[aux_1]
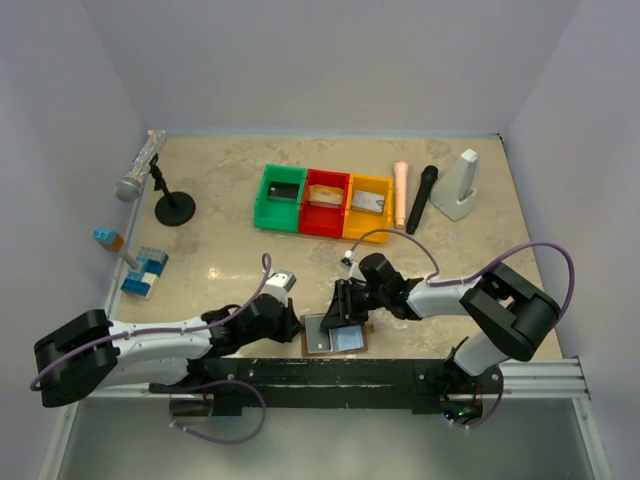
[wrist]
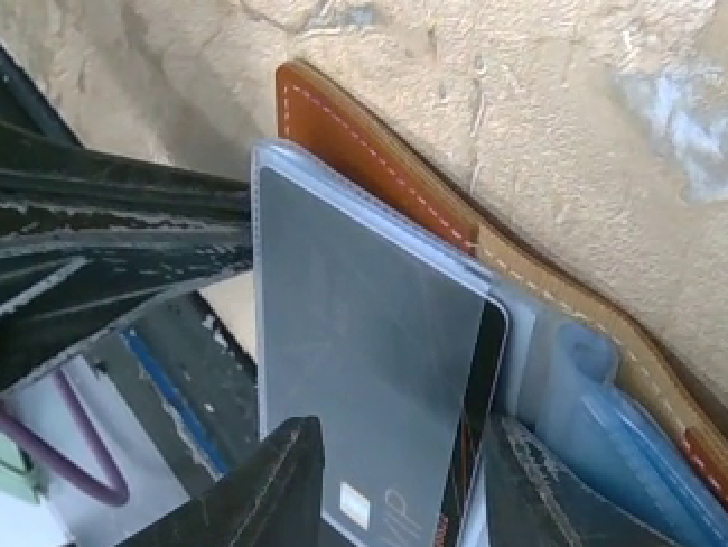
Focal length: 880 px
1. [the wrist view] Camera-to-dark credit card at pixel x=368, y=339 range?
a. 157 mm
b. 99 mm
a
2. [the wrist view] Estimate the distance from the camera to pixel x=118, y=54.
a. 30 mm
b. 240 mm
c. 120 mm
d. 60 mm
b
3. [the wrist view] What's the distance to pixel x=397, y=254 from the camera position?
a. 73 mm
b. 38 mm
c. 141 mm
c
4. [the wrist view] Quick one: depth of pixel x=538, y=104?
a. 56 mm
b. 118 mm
b
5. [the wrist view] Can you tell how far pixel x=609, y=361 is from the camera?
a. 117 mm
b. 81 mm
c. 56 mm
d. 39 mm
a
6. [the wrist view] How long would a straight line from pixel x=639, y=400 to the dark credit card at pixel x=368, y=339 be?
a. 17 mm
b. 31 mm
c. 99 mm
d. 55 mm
d
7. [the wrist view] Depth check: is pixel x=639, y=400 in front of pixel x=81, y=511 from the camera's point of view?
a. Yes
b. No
a
